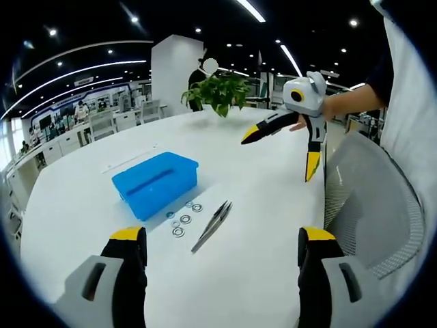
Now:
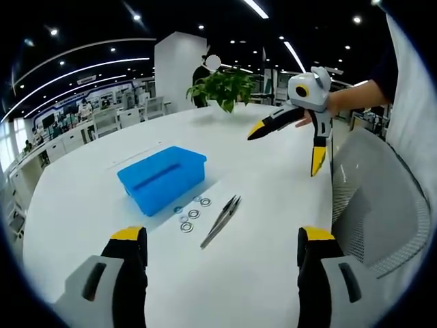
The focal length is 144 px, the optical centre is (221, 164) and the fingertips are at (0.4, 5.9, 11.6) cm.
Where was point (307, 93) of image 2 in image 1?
[302, 98]
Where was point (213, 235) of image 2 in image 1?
[204, 240]
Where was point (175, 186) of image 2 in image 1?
[168, 192]
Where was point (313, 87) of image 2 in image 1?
[308, 92]
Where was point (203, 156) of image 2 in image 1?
[196, 162]
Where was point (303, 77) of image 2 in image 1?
[298, 82]
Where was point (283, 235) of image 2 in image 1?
[274, 240]
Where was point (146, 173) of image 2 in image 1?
[140, 179]
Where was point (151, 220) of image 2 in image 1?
[145, 224]
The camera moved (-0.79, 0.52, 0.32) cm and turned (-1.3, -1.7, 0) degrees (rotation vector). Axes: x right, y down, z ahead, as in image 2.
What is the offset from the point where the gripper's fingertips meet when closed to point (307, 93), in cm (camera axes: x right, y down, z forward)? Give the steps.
Match in image 1: (302, 98)
Lens distortion: too large to triangulate
Depth by eye ≈ 19.8 cm
Right of the camera ≈ 15.2 cm
Down from the camera ≈ -12.5 cm
Offset = (right, down, depth) - fingertips = (15.2, -12.5, 19.8) - (0.4, 5.9, 11.6) = (14.8, -18.4, 8.2) cm
Between the fingers? no
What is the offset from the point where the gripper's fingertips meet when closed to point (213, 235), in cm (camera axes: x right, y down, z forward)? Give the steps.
Match in image 1: (204, 240)
Lens distortion: small
With the camera's turn undone = (204, 240) rotated by (1.3, 1.7, 0) degrees = (208, 236)
Disparity in x = 208 - 213 = -5 px, too small to triangulate
Depth by eye ≈ 19.5 cm
Right of the camera ≈ -1.2 cm
Down from the camera ≈ 10.5 cm
Offset = (right, down, depth) - fingertips = (-1.2, 10.5, 19.5) - (0.4, 5.9, 11.6) = (-1.6, 4.6, 7.9) cm
Between the fingers? no
